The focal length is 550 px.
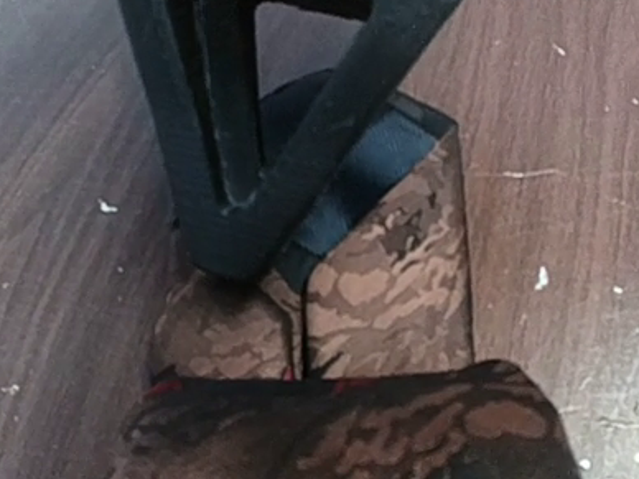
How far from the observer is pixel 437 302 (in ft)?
0.39

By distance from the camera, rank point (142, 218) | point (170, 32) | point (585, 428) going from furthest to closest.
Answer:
point (142, 218)
point (585, 428)
point (170, 32)

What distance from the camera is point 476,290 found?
132mm

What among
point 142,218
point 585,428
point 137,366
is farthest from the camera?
point 142,218

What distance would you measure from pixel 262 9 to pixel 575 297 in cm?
15.5

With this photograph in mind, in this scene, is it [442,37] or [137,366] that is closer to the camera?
[137,366]

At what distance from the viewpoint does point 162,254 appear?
5.93 inches

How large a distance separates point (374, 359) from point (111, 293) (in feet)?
0.25

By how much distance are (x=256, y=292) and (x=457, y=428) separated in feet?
0.23

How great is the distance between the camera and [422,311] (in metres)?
0.12

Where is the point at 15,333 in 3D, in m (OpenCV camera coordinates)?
(-0.089, 0.027, 0.144)

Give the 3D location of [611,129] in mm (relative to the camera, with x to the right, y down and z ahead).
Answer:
(90, -34, 152)

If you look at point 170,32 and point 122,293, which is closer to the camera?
point 170,32

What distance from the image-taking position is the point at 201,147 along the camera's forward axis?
0.329 feet

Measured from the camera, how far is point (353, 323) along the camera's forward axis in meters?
0.12

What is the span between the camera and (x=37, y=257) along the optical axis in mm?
157

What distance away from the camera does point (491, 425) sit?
6.2 centimetres

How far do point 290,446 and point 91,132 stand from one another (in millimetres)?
155

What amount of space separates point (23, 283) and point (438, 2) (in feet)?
0.46

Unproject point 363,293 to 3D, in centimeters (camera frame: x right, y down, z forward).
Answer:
(1.0, 1.2, 12.1)

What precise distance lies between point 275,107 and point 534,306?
78 millimetres

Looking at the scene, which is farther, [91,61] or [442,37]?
[91,61]

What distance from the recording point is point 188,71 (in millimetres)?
94
